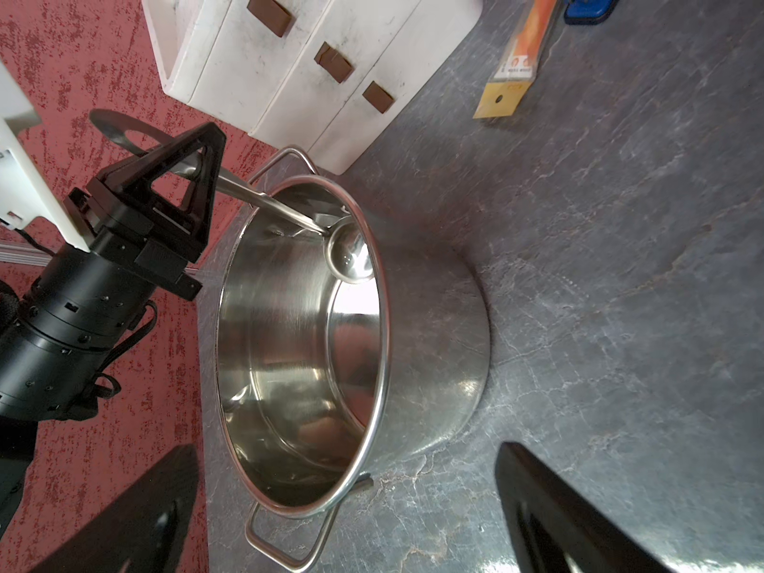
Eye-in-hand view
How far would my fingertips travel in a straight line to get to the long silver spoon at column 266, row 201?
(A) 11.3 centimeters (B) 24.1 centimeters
B
